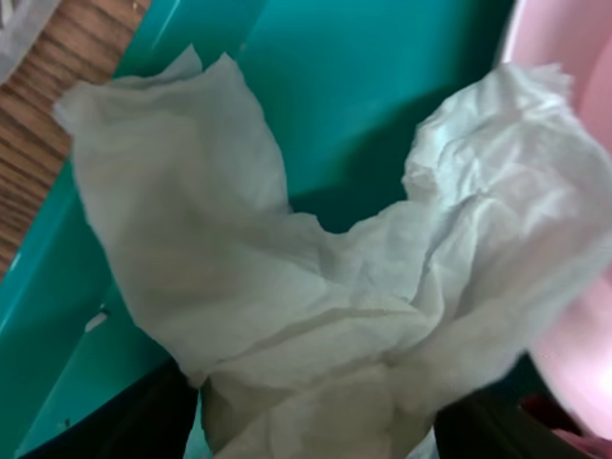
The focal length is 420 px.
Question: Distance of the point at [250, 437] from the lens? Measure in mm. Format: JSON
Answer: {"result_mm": 74}

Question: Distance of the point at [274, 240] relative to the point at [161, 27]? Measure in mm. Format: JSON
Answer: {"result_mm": 48}

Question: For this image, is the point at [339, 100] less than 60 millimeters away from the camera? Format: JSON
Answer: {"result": false}

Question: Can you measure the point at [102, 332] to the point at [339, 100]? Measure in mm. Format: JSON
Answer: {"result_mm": 82}

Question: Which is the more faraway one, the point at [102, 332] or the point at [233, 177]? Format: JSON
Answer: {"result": "point at [102, 332]"}

